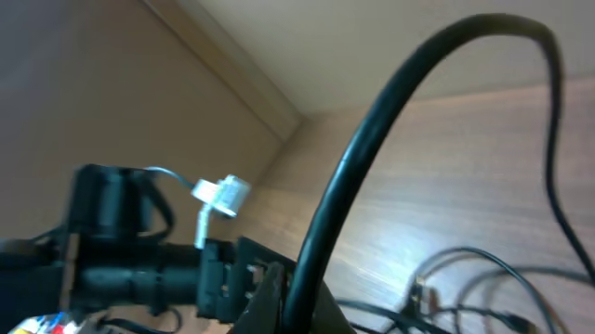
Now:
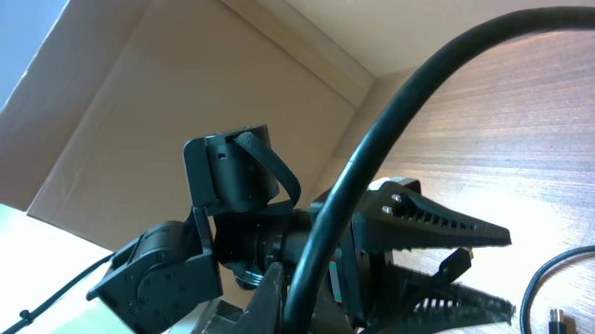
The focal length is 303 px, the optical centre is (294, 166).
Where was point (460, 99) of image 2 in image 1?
hidden
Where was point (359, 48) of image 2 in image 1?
[290, 86]
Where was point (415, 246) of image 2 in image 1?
moved
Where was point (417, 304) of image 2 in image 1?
hidden
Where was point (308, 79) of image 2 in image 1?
[240, 107]
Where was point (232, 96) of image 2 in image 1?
[160, 113]
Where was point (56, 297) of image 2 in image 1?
out of view
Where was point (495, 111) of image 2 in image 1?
[397, 155]
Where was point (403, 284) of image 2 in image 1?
hidden
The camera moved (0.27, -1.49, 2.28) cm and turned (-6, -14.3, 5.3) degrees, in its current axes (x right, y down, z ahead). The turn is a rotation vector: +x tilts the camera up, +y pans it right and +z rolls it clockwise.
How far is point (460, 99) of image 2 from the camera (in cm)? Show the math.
In image 1: hidden, so can't triangulate
Depth by eye ≈ 56.0 cm
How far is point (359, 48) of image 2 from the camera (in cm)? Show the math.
In image 1: (290, 86)
Lens distortion: small
Corrected for the turn = (290, 86) rotated by (6, 14.3, -5.3) degrees = (359, 45)
Shift in y = 45 - 48 = -3 px, too small to triangulate
Depth by eye ≈ 80.2 cm
